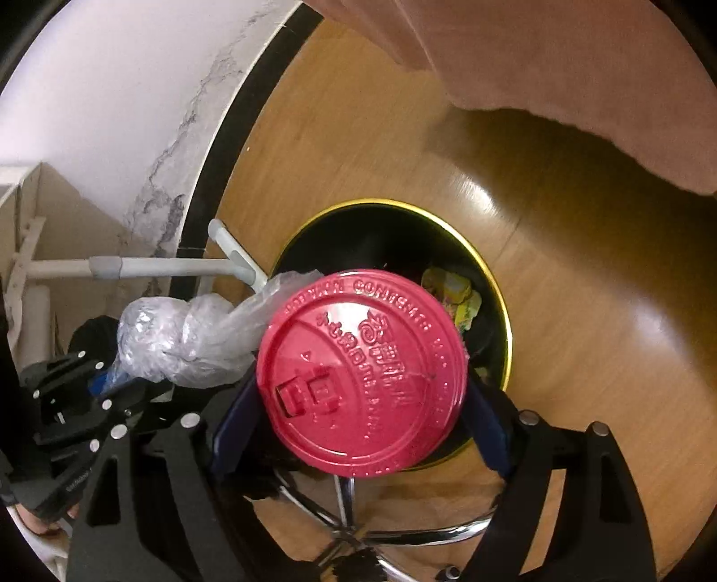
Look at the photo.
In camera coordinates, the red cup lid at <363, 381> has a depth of 89 mm.
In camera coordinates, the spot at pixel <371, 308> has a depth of 90 mm.
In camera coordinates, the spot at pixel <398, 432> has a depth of 86 mm.
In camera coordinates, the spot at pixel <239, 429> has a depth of 78 mm.
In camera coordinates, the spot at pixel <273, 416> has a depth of 97 mm.
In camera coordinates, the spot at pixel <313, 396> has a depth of 93 mm.
